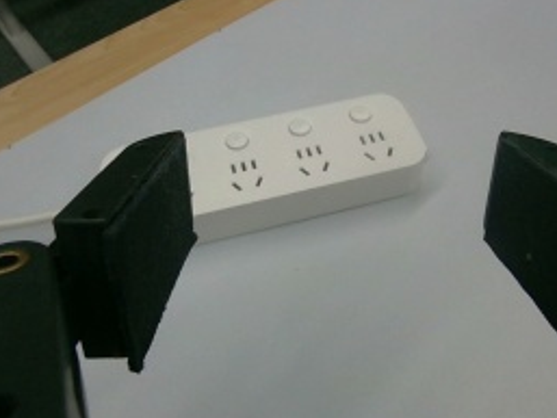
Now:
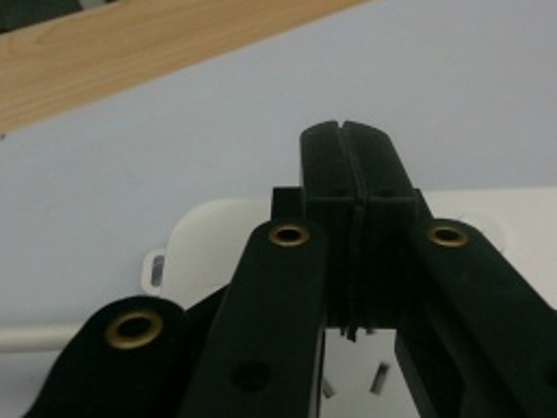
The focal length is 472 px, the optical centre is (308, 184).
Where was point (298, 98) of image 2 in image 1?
[168, 98]
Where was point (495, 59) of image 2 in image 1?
[282, 56]
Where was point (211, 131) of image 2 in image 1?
[122, 124]
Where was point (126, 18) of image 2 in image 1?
[65, 70]
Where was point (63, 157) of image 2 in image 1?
[45, 151]
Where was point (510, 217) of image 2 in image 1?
[254, 131]
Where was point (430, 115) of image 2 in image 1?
[241, 94]
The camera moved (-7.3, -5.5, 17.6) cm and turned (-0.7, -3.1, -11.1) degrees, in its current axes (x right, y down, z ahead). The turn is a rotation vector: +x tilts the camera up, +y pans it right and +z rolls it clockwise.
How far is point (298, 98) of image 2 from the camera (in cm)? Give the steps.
Same point in image 1: (168, 98)
Lens distortion: small
Corrected for the turn = (168, 98) rotated by (0.7, 3.1, 11.1) degrees = (214, 71)
Shift in x = 214 - 298 = -84 px
Pixels from centre = 214 - 308 = -94 px
Depth = (focal length * move right - pixels from centre * move ahead) / shift = (472 * (-7.3) - (-94) * 17.6) / (-84) = (-3445.6 - (-1654.4)) / (-84) = -1791.2 / (-84) = 21.3 cm
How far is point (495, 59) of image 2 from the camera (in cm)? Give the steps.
Same point in image 1: (282, 56)
Lens distortion: small
Corrected for the turn = (282, 56) rotated by (0.7, 3.1, 11.1) degrees = (333, 50)
Shift in x = 333 - 495 = -162 px
Pixels from centre = 333 - 308 = 25 px
Depth = (focal length * move right - pixels from centre * move ahead) / shift = (472 * (-7.3) - 25 * 17.6) / (-162) = (-3445.6 - 440) / (-162) = -3885.6 / (-162) = 24.0 cm
